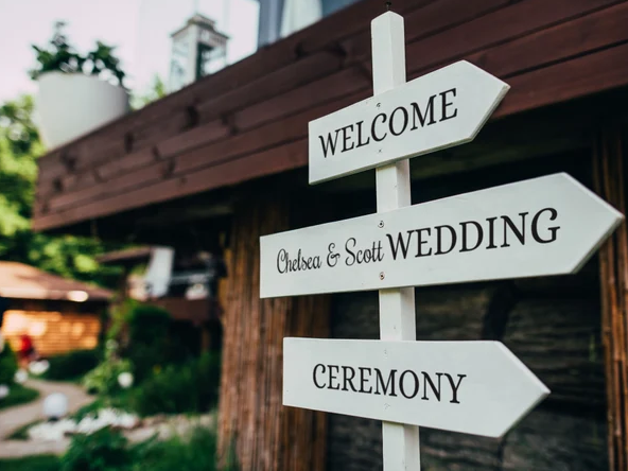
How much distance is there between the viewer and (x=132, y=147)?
3941 mm

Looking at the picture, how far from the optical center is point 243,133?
306 cm

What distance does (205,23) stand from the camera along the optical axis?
14.2 ft

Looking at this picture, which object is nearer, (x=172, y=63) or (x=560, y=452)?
(x=560, y=452)

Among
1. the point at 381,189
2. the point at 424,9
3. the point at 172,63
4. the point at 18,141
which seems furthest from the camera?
the point at 18,141

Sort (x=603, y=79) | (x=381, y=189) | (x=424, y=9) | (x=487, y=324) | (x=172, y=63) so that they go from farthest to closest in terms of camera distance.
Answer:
(x=172, y=63) → (x=487, y=324) → (x=424, y=9) → (x=603, y=79) → (x=381, y=189)

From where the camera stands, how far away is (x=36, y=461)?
182 inches

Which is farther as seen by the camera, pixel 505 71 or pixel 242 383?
pixel 242 383

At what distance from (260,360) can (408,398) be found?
2.25 meters

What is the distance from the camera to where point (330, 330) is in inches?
143

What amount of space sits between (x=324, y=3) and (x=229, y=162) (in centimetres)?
127

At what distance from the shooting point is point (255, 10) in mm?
3924

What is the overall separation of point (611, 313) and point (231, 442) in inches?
95.4

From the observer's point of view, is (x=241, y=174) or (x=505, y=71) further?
(x=241, y=174)

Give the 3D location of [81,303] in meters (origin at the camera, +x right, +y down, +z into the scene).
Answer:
(-8.60, 2.52, 19.29)

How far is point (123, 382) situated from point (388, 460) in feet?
27.5

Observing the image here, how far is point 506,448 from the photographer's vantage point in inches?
111

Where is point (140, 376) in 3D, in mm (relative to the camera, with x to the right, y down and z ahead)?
(-3129, 2535, 9445)

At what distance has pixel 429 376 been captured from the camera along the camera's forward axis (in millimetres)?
1235

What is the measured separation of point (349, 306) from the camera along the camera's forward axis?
3.64 m

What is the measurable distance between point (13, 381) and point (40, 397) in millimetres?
1494

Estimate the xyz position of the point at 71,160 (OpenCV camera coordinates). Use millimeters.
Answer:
(-2156, -666, 4623)

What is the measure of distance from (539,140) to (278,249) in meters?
1.47
